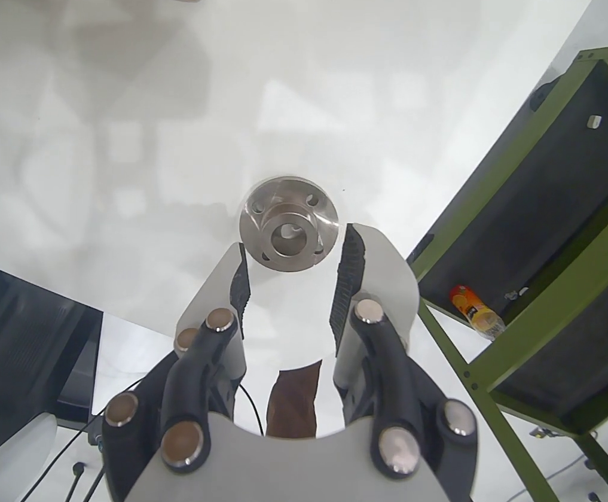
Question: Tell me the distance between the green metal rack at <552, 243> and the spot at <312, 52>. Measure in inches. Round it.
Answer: 36 in

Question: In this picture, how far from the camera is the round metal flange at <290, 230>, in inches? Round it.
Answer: 6 in

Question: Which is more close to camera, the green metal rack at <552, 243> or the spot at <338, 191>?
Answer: the spot at <338, 191>

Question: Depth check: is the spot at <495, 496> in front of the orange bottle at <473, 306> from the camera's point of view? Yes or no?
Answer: no

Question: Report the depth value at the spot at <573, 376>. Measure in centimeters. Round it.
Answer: 55 cm

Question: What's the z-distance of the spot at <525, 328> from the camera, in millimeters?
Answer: 451 mm

